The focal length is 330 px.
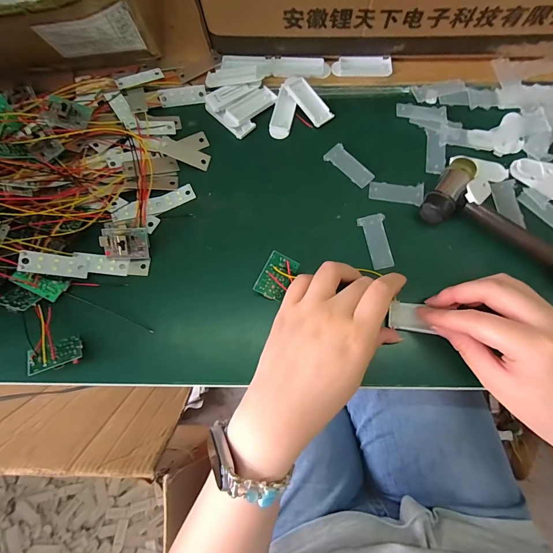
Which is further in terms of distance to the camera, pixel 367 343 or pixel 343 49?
pixel 343 49

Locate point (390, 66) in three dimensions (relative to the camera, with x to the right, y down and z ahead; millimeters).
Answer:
(113, -207, 329)

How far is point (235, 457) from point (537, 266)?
0.277m

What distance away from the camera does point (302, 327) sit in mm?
230

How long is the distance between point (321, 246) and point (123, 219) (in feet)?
0.564

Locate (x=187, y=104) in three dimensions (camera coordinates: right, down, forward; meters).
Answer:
(-0.088, -0.170, 0.330)

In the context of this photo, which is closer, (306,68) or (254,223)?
(254,223)

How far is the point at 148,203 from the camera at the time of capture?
0.962 ft

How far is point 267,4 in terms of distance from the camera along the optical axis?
11.15 inches

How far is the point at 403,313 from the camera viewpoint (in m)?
0.262

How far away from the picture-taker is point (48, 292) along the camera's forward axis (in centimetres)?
26.5

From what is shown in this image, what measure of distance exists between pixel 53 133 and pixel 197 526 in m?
0.336

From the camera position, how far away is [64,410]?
57.7 centimetres

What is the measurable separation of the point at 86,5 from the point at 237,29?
125 mm

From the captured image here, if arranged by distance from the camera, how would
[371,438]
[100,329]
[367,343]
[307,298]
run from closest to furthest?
1. [367,343]
2. [307,298]
3. [100,329]
4. [371,438]

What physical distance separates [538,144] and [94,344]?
41.8cm

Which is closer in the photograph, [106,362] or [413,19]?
[106,362]

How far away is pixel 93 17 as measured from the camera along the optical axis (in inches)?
11.08

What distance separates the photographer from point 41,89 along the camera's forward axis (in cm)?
33.0

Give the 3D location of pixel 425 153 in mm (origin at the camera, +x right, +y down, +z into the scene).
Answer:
(139, -114, 311)

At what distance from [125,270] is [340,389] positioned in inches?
7.76

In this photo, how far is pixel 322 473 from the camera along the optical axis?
0.376m

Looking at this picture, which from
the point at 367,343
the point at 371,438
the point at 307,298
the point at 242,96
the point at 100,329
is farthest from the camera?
the point at 371,438
